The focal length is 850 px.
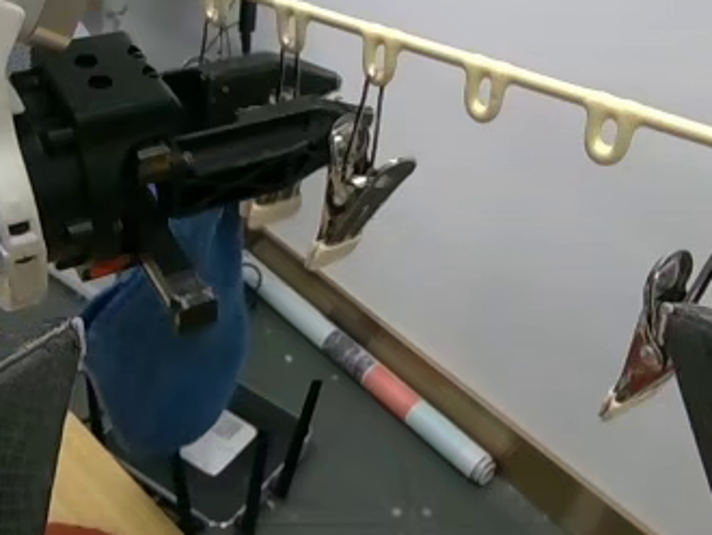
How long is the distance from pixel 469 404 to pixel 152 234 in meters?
1.101

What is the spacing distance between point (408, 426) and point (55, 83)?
114.7cm

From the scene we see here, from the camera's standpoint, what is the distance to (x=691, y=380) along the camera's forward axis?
0.343ft

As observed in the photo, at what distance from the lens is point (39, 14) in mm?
195

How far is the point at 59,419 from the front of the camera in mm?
95

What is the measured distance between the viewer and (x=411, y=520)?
1.188 meters

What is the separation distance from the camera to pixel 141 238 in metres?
0.223

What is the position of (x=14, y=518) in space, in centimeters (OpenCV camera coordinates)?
(-3.3, 2.4, 8.0)

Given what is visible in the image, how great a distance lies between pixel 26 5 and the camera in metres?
0.186

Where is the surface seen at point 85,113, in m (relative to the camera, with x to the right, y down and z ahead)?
(-0.067, -0.038, 0.203)

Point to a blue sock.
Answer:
(169,350)

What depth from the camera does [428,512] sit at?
47.49 inches

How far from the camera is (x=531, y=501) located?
1252mm
